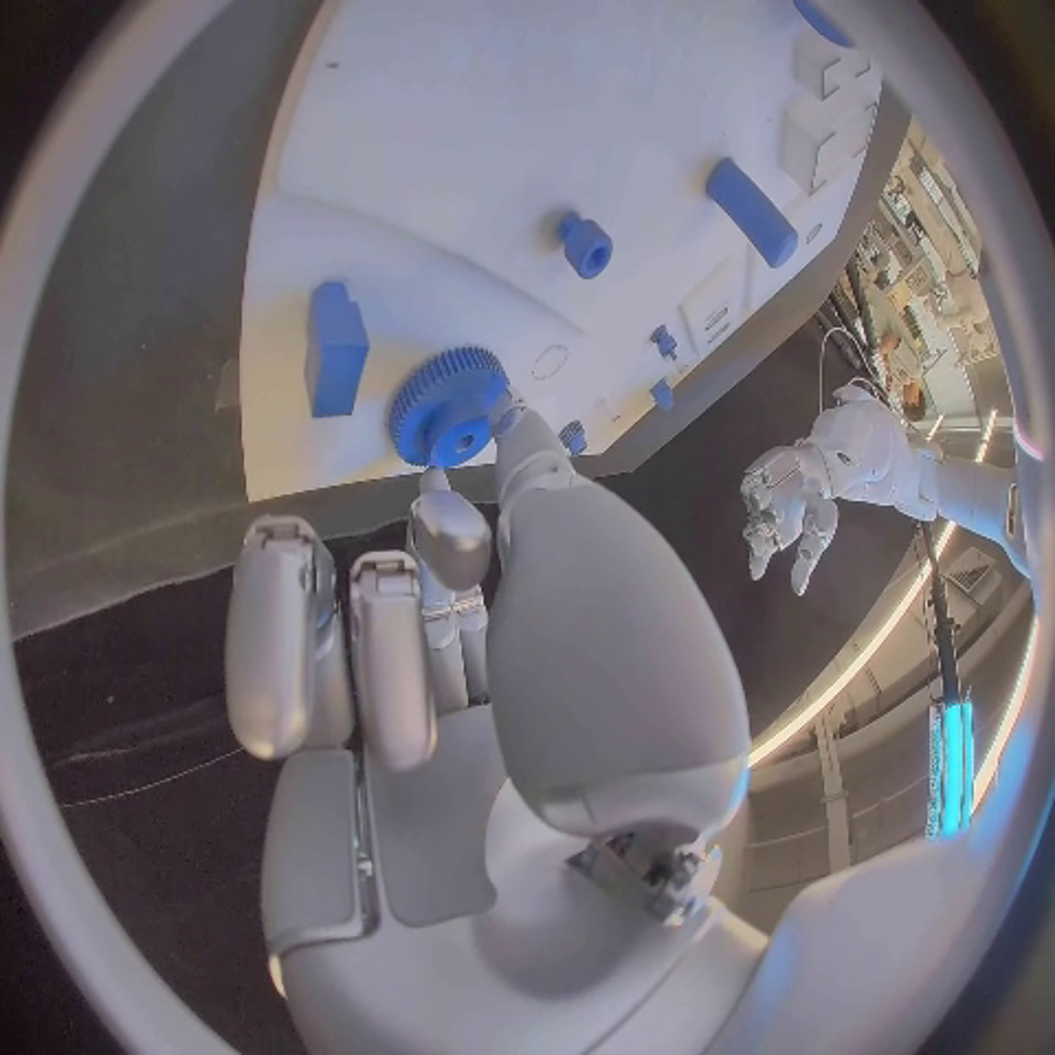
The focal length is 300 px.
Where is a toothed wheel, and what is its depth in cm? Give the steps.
Location: (449, 409)
Endpoints: (400, 457), (498, 359)
Apparent span = √((498 − 400)² + (457 − 359)²) = 139 px
Real span ≈ 5.7 cm
Distance from the camera = focal length × real span / apparent span = 300 × 5.7 / 139 = 12.3 cm
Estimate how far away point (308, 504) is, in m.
0.139
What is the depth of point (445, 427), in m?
0.118
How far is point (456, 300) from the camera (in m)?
0.092
